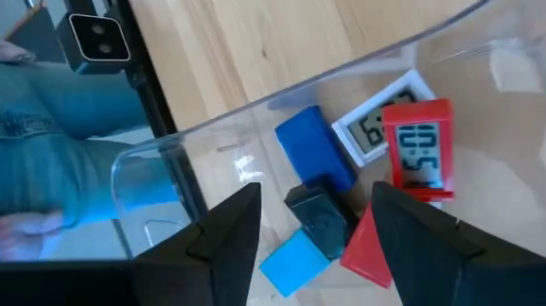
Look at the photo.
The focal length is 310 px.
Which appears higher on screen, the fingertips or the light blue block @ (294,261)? the fingertips
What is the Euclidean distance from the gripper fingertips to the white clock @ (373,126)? 4.0 in
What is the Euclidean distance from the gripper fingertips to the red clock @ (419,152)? 3.5 in
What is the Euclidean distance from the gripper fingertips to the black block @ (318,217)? 4.3 in
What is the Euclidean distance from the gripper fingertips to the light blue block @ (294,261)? 6.1 in
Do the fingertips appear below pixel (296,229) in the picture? no
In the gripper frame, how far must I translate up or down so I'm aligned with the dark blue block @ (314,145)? down: 0.9 in
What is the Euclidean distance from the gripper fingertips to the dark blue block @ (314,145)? 4.3 in
